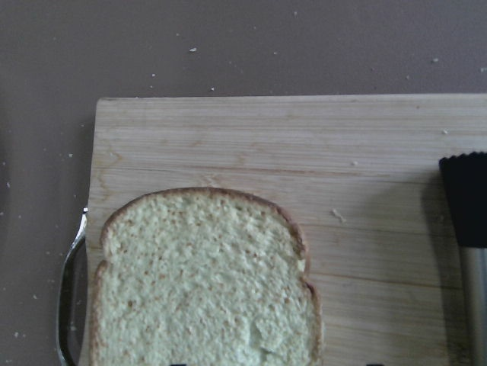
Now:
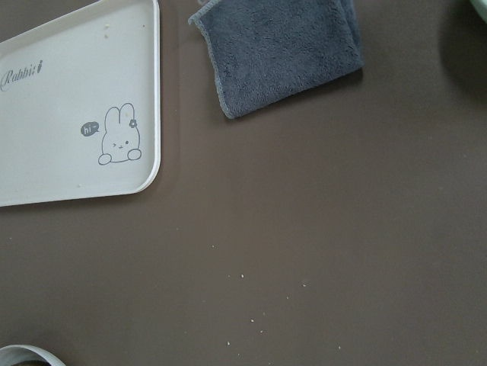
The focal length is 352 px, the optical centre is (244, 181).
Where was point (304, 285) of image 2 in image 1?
out of view
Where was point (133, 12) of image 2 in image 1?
out of view
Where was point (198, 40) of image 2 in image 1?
out of view
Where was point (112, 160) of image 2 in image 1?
out of view
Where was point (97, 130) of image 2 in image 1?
out of view
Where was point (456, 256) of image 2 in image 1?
out of view
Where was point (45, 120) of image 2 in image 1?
out of view
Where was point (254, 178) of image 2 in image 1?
out of view
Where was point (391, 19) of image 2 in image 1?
out of view
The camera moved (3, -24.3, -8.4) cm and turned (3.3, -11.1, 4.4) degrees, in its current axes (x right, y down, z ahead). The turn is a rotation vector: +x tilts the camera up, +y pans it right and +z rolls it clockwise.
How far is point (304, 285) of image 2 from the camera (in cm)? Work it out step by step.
Match in image 1: out of view, so can't triangulate
Estimated depth ≈ 28.0 cm
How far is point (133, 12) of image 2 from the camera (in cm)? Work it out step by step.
Match in image 1: out of view, so can't triangulate
Estimated depth ≈ 38.9 cm
